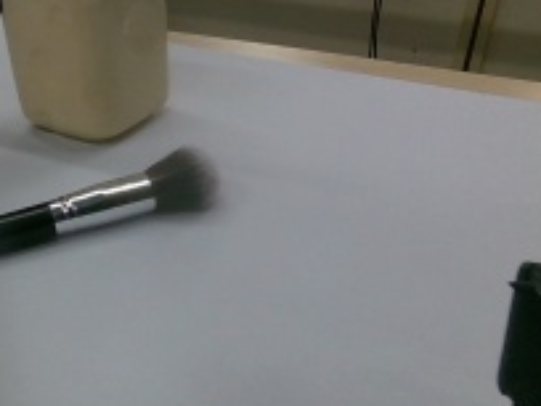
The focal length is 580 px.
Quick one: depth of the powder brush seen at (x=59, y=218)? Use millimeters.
261 millimeters
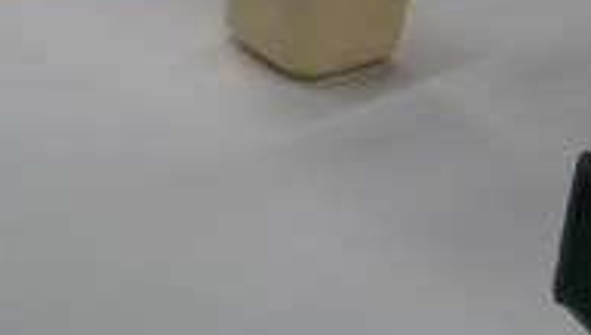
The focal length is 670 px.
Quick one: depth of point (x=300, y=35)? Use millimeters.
344 millimeters
